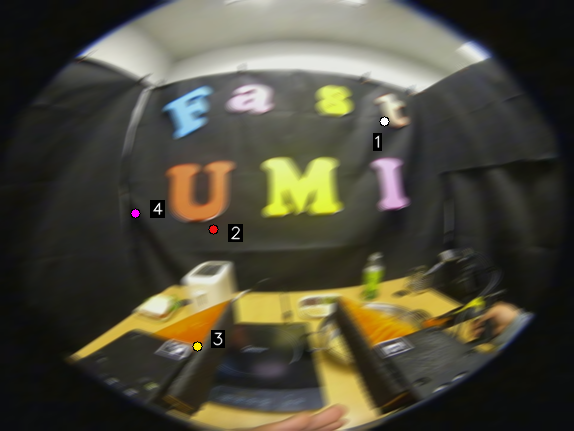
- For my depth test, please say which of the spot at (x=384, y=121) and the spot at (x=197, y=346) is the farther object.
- The spot at (x=384, y=121).
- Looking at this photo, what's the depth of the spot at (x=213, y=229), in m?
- 0.799 m.
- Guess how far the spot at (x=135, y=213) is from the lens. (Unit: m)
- 0.727 m.
